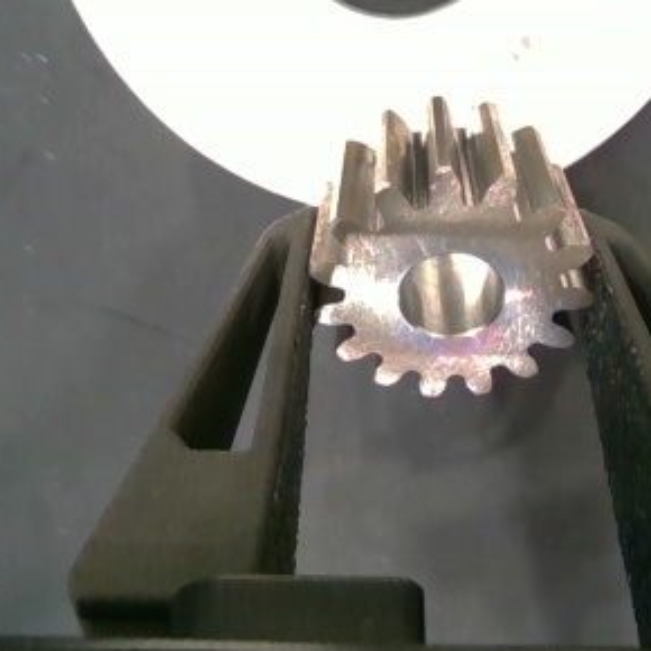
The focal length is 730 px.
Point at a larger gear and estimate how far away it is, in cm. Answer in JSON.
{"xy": [450, 245], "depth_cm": 10.0}
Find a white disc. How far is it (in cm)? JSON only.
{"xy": [263, 68], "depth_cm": 15.4}
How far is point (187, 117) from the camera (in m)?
0.159
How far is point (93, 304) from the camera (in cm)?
18.4
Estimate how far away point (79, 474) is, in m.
0.209
